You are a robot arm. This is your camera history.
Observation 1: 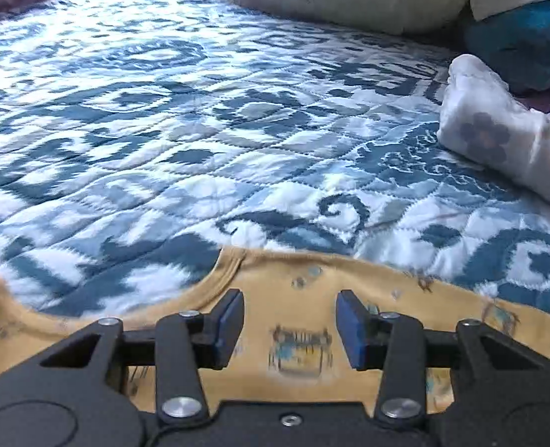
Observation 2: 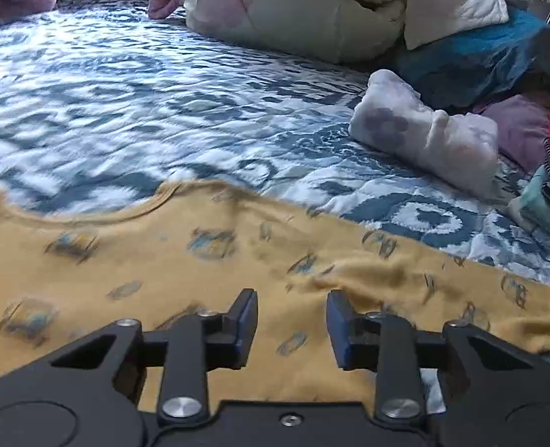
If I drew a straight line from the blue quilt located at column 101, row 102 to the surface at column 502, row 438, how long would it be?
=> 18.4 in
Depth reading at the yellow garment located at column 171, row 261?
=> 8.9 in
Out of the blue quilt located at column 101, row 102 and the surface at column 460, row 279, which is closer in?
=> the surface at column 460, row 279
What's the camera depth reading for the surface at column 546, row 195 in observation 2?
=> 13.2 in
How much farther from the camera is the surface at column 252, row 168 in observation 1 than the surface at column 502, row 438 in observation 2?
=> 9.8 in
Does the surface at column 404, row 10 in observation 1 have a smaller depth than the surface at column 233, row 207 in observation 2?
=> no
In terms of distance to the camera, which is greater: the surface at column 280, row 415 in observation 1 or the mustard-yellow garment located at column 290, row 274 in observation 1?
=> the mustard-yellow garment located at column 290, row 274 in observation 1
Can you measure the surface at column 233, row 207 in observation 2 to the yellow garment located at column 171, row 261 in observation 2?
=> 3.1 in
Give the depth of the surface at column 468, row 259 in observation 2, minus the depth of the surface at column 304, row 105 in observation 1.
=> -3.4 in
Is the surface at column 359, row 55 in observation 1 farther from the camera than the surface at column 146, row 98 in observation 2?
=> yes
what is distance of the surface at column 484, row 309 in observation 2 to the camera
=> 10.0 in
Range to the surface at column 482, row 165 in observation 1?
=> 14.0 in
